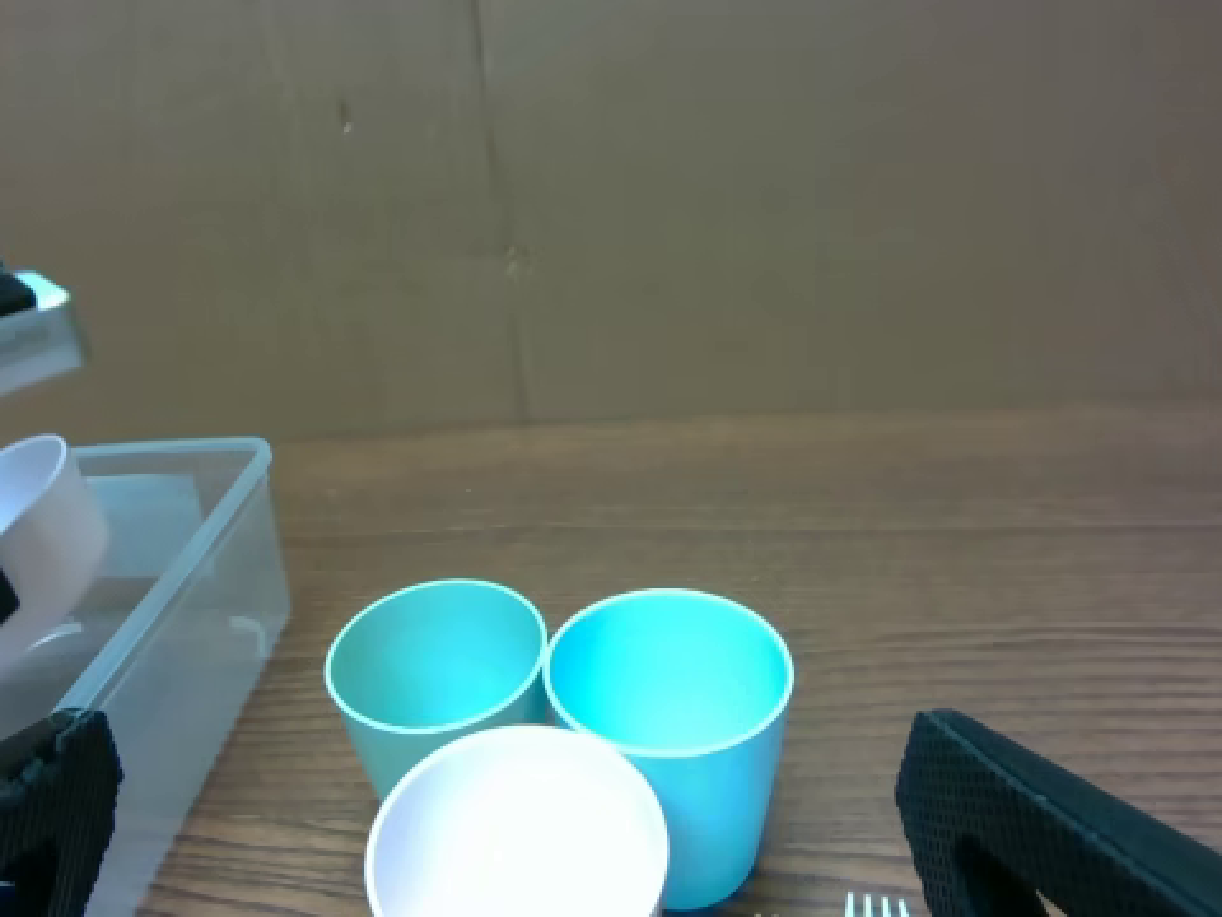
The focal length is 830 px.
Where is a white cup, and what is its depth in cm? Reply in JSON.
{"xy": [518, 829], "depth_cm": 22.3}
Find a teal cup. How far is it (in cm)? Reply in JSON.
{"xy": [670, 673], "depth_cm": 29.6}
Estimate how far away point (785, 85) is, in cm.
50.4
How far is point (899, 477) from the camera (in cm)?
50.4
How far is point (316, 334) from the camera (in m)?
0.632
